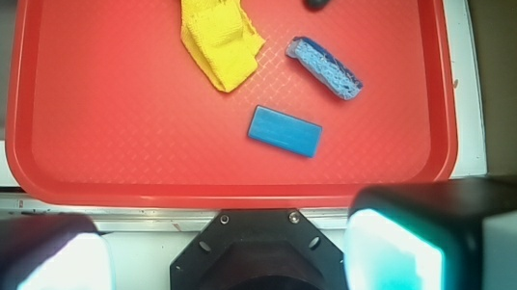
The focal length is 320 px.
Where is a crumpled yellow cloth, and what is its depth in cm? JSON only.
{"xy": [215, 33], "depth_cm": 27.5}
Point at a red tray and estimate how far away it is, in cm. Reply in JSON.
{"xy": [113, 149], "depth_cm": 28.5}
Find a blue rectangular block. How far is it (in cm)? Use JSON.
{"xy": [285, 132], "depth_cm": 27.9}
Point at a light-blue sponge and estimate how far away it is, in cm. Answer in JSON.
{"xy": [324, 65], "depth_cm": 27.9}
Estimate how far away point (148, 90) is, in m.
0.292
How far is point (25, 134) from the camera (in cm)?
27.8
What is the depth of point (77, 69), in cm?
29.3
